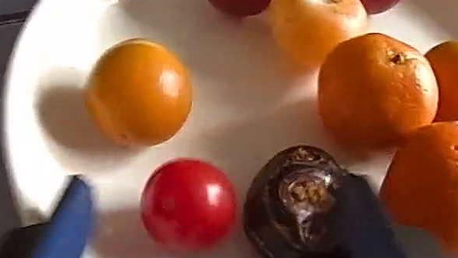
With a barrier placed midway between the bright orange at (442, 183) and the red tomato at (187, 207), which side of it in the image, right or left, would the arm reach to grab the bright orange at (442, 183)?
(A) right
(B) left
(A) right
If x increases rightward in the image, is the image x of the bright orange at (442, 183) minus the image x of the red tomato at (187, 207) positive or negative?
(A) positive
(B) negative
(A) positive
